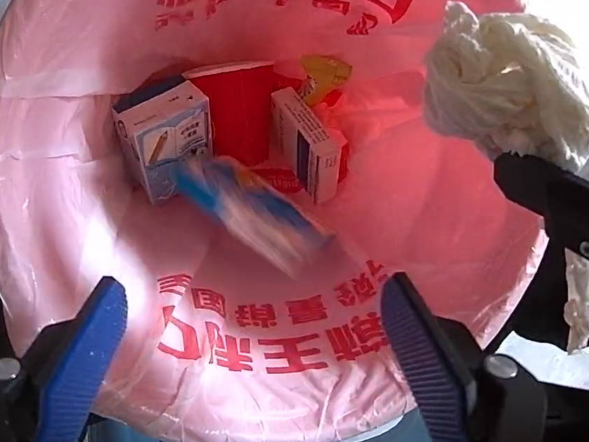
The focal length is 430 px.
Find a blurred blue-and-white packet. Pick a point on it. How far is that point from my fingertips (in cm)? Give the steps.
Where the fingertips would meet: pixel (256, 286), depth ≈ 13.1 cm
Blurred blue-and-white packet: pixel (257, 220), depth ≈ 32.8 cm
Forward = object depth − fingertip depth = 32.8 − 13.1 = 19.7 cm
Right of the fingertips ≈ 0.0 cm
Down from the fingertips ≈ 0.1 cm
Total distance = √(forward² + right² + down²) = √(19.7² + 0.0² + 0.1²) = 19.7 cm
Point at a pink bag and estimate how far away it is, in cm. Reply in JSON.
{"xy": [32, 114], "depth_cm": 14.8}
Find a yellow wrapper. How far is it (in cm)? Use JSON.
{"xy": [323, 72], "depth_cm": 33.2}
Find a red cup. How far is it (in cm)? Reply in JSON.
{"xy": [240, 114], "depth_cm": 35.4}
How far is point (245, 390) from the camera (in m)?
0.19
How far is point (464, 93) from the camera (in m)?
0.10
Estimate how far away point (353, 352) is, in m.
0.22
